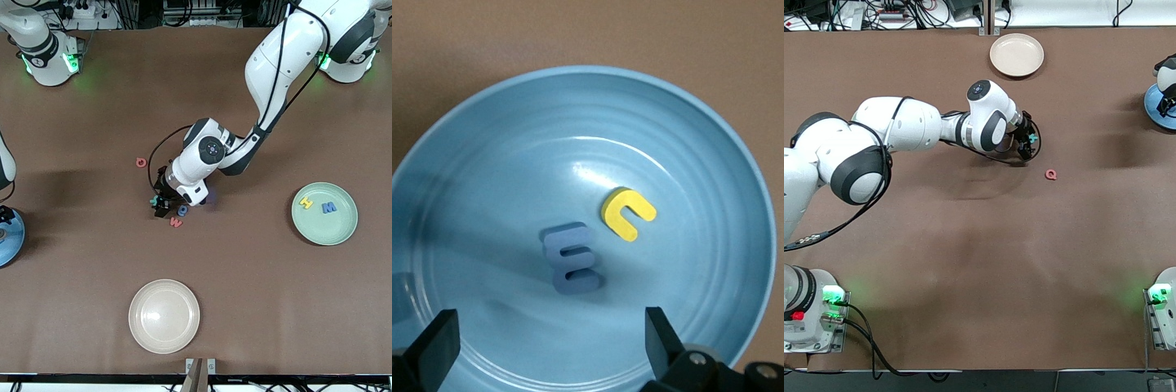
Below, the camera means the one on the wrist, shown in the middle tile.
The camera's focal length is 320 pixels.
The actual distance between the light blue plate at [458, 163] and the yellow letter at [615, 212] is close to 8 cm.
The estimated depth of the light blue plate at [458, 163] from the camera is 14 cm.
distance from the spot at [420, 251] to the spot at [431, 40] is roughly 10 cm
